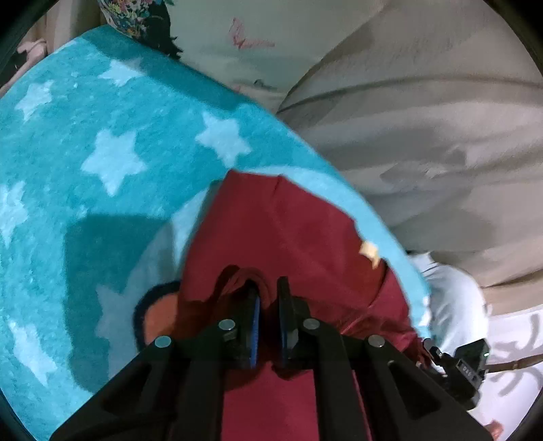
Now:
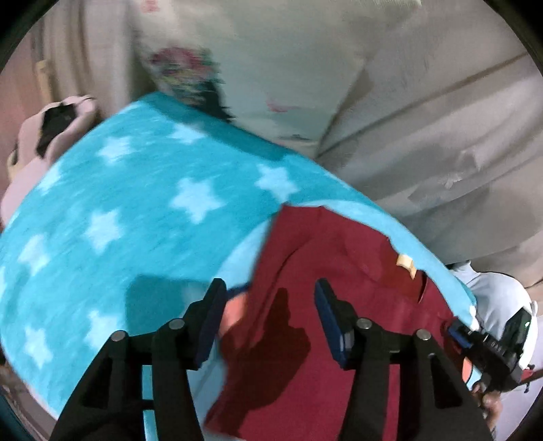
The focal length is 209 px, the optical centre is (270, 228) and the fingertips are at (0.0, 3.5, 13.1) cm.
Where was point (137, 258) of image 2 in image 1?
[42, 252]
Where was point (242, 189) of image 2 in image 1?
[177, 145]
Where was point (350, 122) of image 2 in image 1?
[332, 78]
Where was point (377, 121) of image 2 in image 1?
[366, 85]
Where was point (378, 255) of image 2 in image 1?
[341, 242]
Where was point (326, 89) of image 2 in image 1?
[319, 26]
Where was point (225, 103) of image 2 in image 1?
[171, 33]
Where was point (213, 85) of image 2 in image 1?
[159, 9]
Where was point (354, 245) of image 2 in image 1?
[314, 229]
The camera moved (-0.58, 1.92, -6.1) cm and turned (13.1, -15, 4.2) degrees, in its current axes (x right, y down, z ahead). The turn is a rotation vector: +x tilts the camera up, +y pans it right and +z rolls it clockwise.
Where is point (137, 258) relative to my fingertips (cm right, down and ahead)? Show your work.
Match in image 1: (42, 252)
Lens distortion: too large to triangulate
Depth: about 17.3 cm
Right of the camera: about -12.9 cm
Down from the camera: about 2.9 cm
From the fingertips = (right, down, depth) - fingertips = (-12.9, 2.9, 17.3) - (0.0, 3.5, 13.1) = (-12.9, -0.6, 4.2) cm
Would the fingertips close on that exact spot? no
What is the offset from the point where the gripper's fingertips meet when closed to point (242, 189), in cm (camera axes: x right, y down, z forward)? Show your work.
Match in image 1: (177, 145)
Lens distortion: too large to triangulate
Depth: about 24.2 cm
Right of the camera = (x - centre x) * depth / focal length = (242 - 270) * 24.2 / 209 = -3.2 cm
Down from the camera = (y - centre y) * depth / focal length = (189 - 228) * 24.2 / 209 = -4.5 cm
From the fingertips = (right, down, depth) - fingertips = (-3.2, -4.5, 24.2) - (0.0, 3.5, 13.1) = (-3.2, -8.0, 11.1) cm
Would the fingertips close on that exact spot? no
